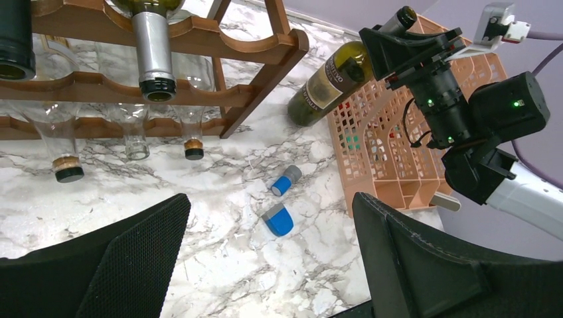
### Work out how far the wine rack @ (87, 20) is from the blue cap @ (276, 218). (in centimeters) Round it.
39 cm

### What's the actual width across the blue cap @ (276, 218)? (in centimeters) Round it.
5 cm

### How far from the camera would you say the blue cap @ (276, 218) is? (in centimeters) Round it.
52 cm

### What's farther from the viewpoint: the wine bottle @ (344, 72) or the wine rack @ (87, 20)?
the wine bottle

